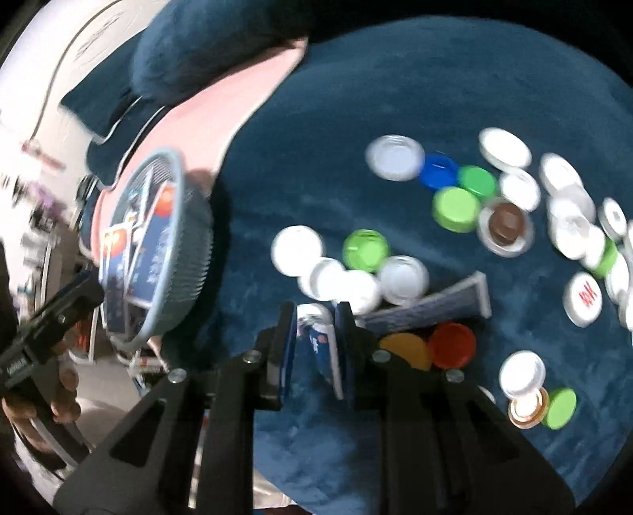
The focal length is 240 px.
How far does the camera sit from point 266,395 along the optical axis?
0.064 metres

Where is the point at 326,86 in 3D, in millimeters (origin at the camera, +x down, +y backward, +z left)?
(-215, -261, -18)

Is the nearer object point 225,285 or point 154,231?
point 154,231

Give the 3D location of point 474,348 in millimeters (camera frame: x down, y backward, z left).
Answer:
(58, -118, -100)

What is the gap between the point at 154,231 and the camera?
0.653ft

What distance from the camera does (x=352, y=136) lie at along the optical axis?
212 millimetres

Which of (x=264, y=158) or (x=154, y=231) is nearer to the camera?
(x=154, y=231)

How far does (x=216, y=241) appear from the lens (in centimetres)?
25.9

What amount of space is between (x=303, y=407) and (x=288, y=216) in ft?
0.537

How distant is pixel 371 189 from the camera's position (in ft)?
0.607

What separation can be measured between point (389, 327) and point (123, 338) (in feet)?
0.829

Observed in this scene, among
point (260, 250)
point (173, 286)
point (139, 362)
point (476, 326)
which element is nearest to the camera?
point (476, 326)

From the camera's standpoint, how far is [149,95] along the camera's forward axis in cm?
46.5

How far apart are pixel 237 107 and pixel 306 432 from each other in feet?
1.426

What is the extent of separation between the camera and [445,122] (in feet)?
0.569

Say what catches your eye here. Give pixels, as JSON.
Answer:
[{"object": "blue-and-white tube", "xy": [320, 344]}]

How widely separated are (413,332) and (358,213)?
3.83 inches

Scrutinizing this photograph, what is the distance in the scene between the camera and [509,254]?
0.390ft
